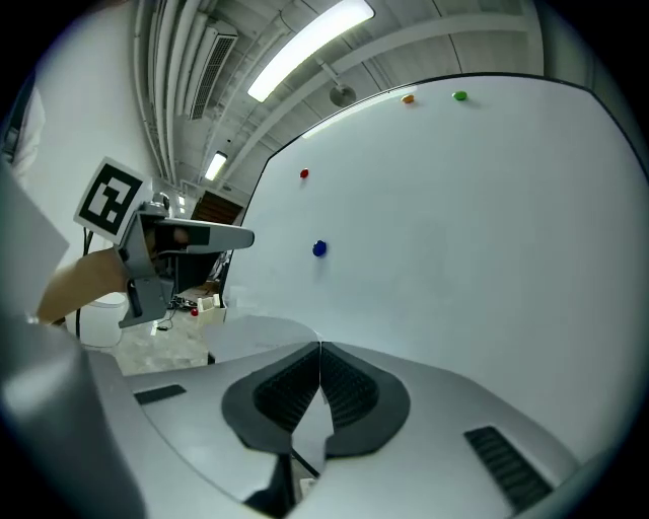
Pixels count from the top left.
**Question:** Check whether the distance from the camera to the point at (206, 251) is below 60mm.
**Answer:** Nope.

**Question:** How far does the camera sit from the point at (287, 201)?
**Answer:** 418mm.

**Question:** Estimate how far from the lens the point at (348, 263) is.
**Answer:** 236mm.

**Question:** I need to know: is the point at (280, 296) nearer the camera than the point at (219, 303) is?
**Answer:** Yep.

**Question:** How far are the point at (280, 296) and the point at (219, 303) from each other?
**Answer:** 383mm.

